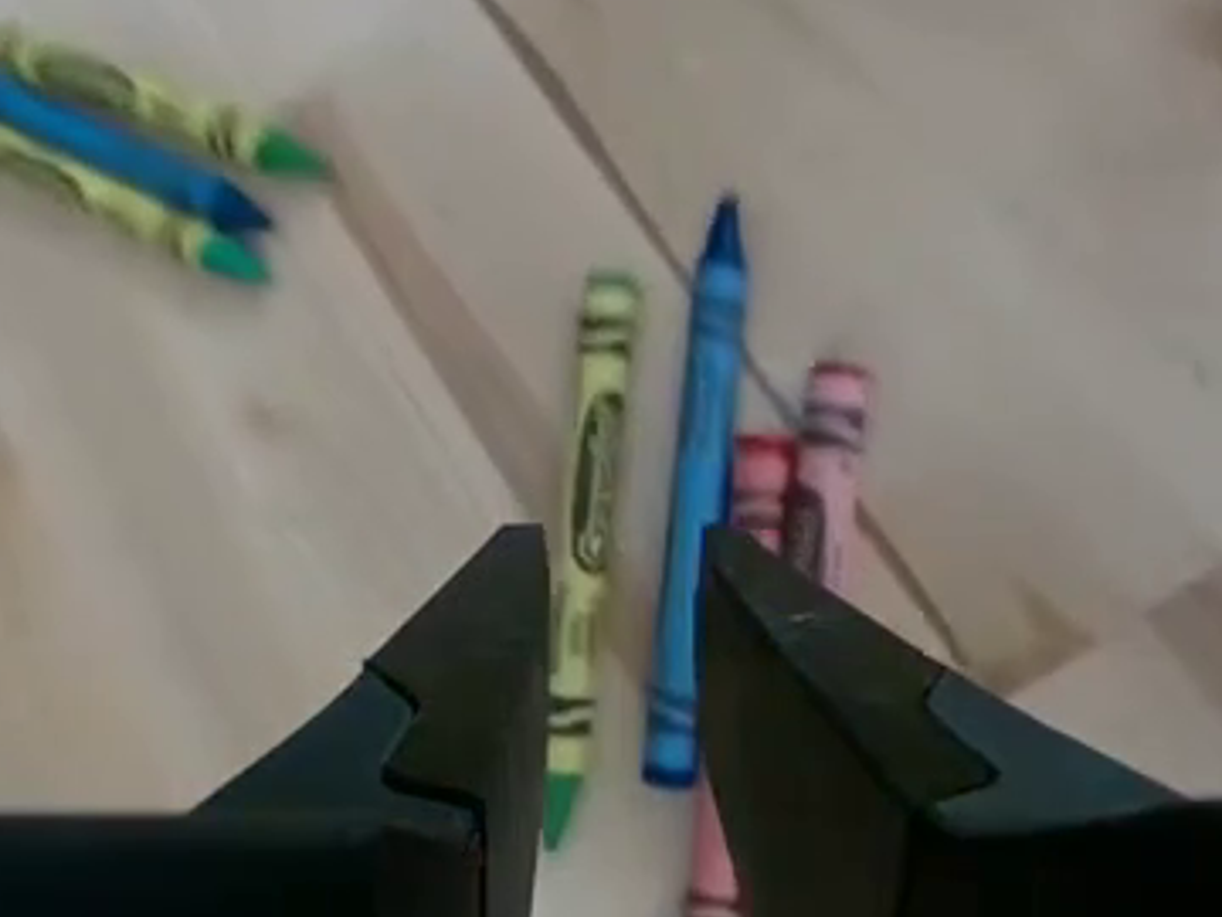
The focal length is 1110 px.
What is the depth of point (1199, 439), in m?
0.152
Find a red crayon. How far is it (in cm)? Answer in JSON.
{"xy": [765, 490], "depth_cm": 16.6}
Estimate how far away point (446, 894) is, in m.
0.045
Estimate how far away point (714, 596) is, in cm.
9.4
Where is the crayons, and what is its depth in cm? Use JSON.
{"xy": [697, 490], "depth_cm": 17.0}
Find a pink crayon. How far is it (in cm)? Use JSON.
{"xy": [829, 436], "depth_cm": 16.3}
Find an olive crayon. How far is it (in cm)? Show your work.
Position in the image: (585, 531)
Endpoints: (550, 847), (615, 270)
Span in pixels = sqrt((615 - 550)^2 + (847 - 270)^2) = 581 px
True span: about 9.3 cm
Depth = focal length * true span / span in pixels = 1110 * 9.3 / 581 = 17.8 cm
